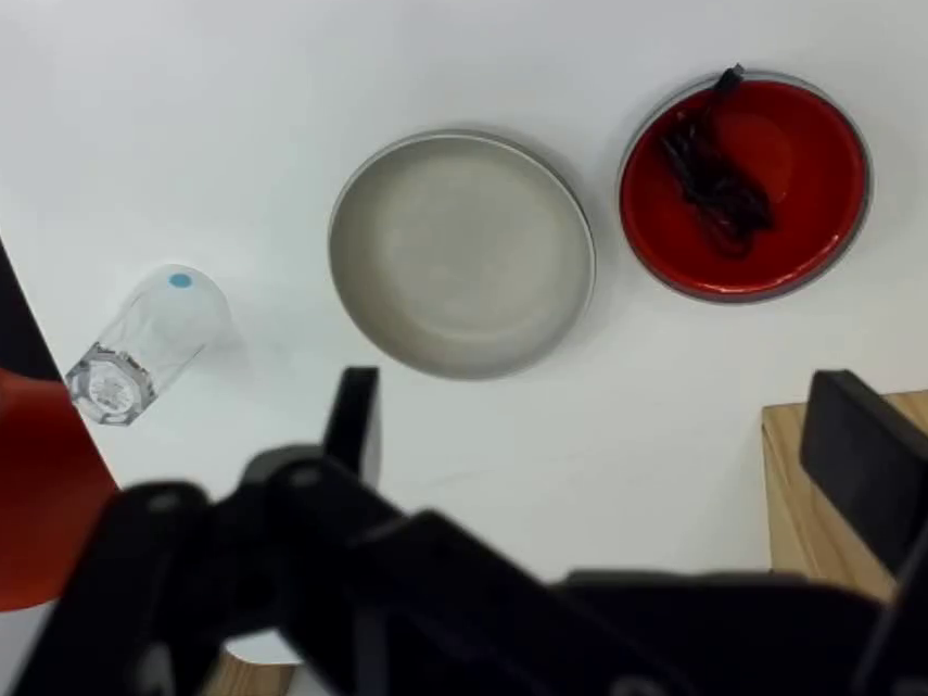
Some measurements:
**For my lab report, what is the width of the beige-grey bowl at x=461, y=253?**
22.3 centimetres

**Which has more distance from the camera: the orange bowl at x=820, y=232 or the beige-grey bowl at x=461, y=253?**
The beige-grey bowl

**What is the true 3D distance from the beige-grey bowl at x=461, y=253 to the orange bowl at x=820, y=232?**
28.2 centimetres

